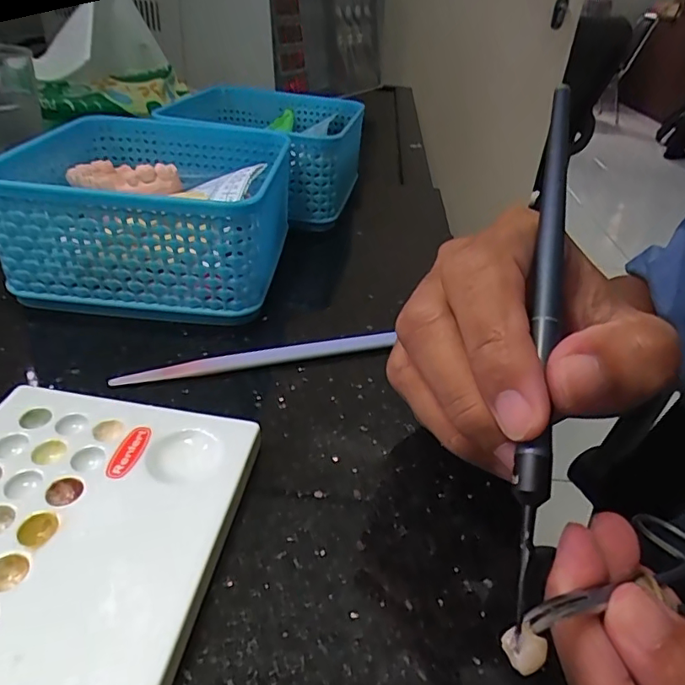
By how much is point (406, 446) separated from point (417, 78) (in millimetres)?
932

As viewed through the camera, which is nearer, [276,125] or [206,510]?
[206,510]

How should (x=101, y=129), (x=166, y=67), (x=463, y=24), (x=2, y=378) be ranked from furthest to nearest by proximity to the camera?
1. (x=463, y=24)
2. (x=166, y=67)
3. (x=101, y=129)
4. (x=2, y=378)

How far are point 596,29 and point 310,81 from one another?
1059mm

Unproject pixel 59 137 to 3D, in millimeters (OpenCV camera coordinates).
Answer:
(-162, -117, 303)

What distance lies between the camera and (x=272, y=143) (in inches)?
13.05

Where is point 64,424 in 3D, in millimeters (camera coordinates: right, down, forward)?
(-99, 29, 188)

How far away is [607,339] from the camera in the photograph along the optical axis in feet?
0.434

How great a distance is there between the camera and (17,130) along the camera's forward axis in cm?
33.7

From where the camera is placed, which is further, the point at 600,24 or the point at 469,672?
the point at 600,24

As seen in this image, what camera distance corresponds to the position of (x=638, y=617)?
0.127m

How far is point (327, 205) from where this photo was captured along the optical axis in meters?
0.359

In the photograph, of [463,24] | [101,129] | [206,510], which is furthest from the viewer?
[463,24]

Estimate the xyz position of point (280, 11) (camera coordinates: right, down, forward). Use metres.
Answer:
(-0.067, -0.356, 0.568)

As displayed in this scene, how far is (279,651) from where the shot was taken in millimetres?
141

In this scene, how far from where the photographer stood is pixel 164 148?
0.339m

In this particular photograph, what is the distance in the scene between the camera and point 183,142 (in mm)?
336

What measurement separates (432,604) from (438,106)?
107.6cm

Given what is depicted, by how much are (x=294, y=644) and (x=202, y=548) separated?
1.44 inches

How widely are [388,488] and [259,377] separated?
0.259 ft

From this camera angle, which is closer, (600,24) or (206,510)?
(206,510)

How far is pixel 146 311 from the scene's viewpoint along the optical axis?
26.0 centimetres

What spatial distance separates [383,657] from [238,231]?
17.3cm
